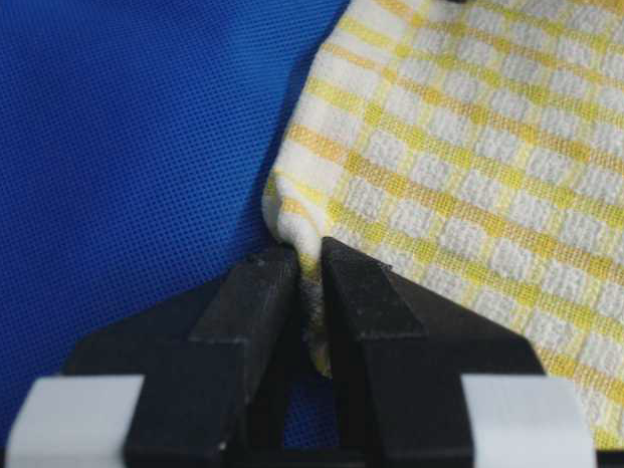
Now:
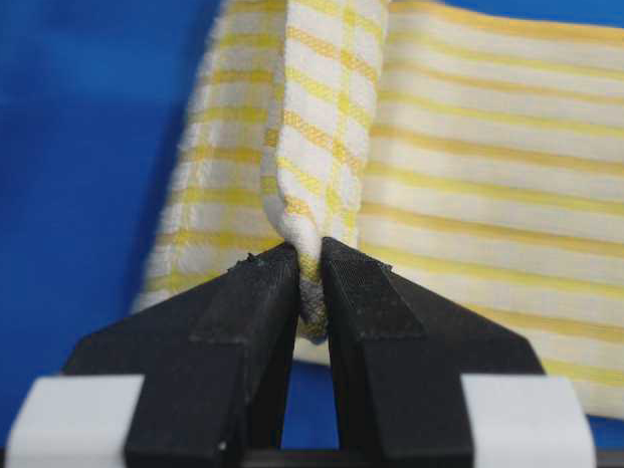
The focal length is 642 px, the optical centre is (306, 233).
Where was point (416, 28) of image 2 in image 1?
out of view
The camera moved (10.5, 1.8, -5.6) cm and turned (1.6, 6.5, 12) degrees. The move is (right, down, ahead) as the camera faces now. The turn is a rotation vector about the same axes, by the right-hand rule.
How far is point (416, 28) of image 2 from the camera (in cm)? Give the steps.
Match in image 1: out of view, so can't triangulate
Depth by eye ≈ 23.4 cm
